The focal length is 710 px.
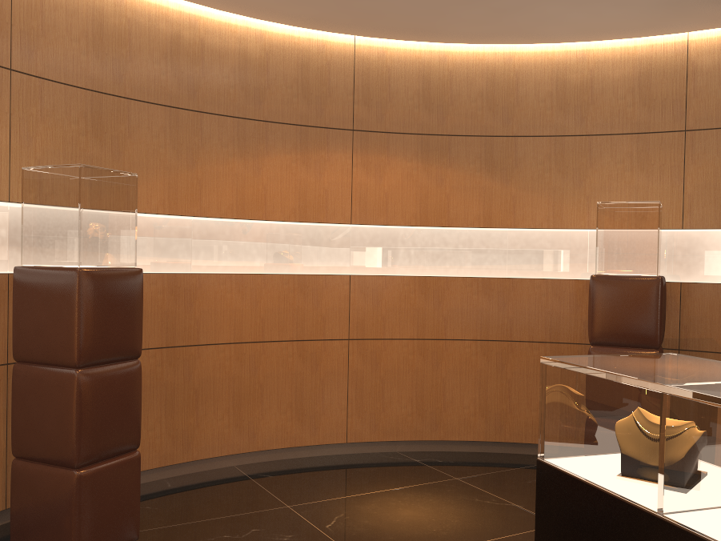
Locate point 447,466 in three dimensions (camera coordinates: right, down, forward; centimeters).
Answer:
(67, 150, 545)

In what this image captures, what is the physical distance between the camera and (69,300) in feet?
11.1

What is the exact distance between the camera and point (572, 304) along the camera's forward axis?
5719mm

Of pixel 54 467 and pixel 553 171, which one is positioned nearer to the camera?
pixel 54 467

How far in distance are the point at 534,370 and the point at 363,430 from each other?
1468 mm

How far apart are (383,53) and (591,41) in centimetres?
162

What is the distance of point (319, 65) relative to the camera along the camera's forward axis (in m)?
5.53

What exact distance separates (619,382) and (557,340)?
3.65 metres

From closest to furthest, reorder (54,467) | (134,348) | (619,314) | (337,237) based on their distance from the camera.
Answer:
(54,467) → (134,348) → (619,314) → (337,237)

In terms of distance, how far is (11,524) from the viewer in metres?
3.56

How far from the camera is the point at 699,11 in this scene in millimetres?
4893

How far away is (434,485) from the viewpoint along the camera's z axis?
16.3 feet

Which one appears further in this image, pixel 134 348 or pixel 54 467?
pixel 134 348

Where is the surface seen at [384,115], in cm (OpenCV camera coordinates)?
(19, -124, 570)

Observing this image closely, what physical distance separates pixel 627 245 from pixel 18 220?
3859 mm

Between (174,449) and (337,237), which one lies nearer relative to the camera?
(174,449)

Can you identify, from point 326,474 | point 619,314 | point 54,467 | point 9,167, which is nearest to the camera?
point 54,467

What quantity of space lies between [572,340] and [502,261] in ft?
2.77

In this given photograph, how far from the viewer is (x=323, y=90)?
555cm

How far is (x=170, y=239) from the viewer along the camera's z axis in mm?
4910

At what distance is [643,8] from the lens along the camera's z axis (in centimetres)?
485

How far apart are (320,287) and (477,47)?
2328 millimetres

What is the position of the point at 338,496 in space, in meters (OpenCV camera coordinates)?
(-0.14, 1.50, 4.68)
